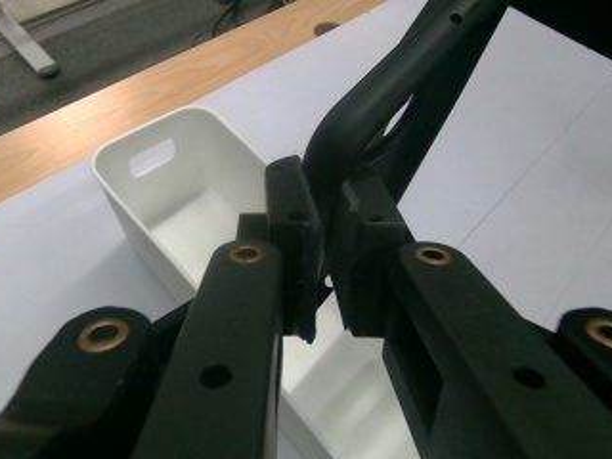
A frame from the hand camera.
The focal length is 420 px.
Compute the depth of the surface at x=354, y=140 in camera coordinates. -> 4.0 inches
Quick one: depth of the surface at x=272, y=299? -> 2.7 inches
What's the depth to the surface at x=555, y=73? -> 21.8 inches
Estimate the camera's range to the surface at x=48, y=56. -> 54.4 inches
Work out how far the surface at x=184, y=326 is from the surface at x=48, y=56. -> 66.5 inches
Note to self: check how much farther the surface at x=196, y=73 is from the camera than the surface at x=184, y=326. -> 17.1 inches
